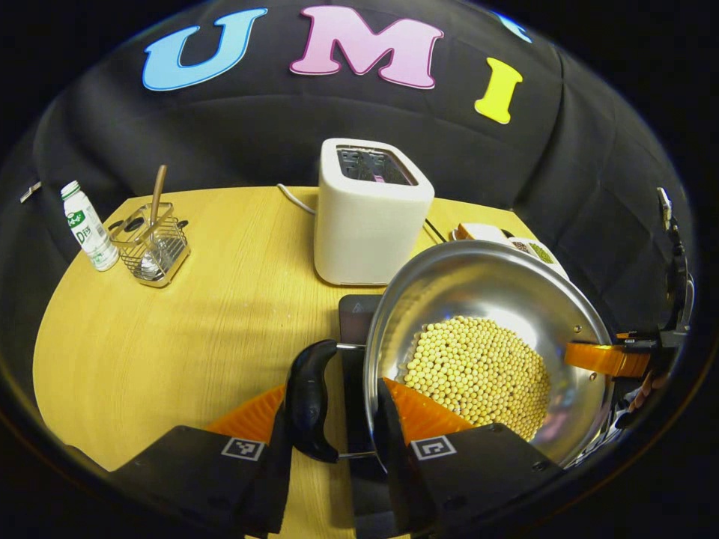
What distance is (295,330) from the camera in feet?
0.90

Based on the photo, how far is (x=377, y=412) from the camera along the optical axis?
0.10 m

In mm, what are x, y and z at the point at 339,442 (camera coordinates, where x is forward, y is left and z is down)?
(173, 14, 189)

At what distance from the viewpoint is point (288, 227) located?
413 millimetres

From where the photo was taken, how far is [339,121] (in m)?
0.48

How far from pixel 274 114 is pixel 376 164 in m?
0.35

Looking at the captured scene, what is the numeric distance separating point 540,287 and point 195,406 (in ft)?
1.36

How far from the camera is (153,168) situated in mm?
418

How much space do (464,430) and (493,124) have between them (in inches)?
32.09

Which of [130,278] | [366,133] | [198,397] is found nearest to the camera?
[198,397]

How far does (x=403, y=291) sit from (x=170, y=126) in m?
0.69

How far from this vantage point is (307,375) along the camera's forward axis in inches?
4.38

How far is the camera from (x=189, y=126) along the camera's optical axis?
380 mm

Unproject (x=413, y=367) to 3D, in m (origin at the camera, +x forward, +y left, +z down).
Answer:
(0.180, -0.046, 0.091)

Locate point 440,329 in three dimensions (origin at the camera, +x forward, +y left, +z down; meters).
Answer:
(0.212, -0.078, 0.063)

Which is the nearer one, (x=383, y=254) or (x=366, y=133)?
(x=383, y=254)

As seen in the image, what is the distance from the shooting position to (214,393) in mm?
194

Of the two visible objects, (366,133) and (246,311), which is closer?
(246,311)

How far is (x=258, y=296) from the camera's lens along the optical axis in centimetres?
30.1

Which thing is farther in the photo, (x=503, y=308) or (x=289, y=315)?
(x=289, y=315)

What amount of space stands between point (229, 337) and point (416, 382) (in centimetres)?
22.0

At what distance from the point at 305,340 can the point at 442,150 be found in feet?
2.16

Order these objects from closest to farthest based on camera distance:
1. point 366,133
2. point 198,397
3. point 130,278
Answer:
point 198,397, point 130,278, point 366,133
